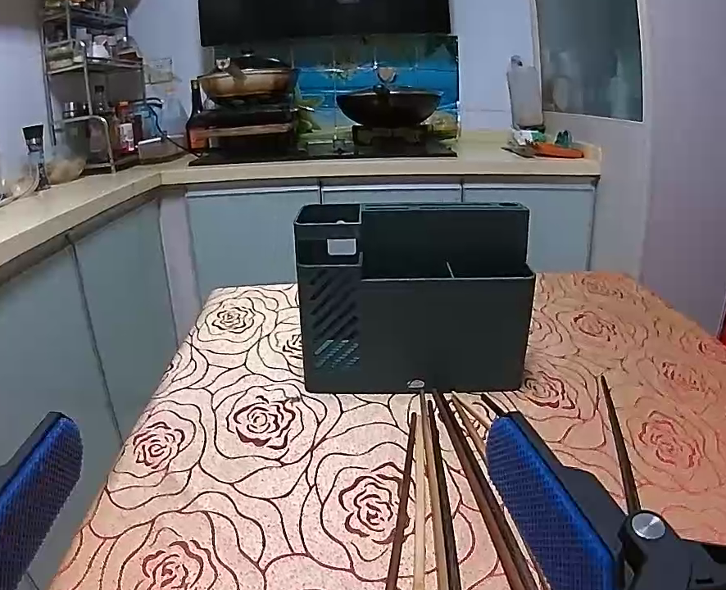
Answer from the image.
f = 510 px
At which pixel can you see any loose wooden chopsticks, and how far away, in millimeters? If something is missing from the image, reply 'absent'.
(437,523), 308 millimetres
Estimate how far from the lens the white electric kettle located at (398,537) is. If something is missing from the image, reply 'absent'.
absent
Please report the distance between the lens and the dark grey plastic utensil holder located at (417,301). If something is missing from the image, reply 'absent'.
430 millimetres
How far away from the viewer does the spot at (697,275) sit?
1042 millimetres
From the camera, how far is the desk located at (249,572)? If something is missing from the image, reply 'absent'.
273 millimetres
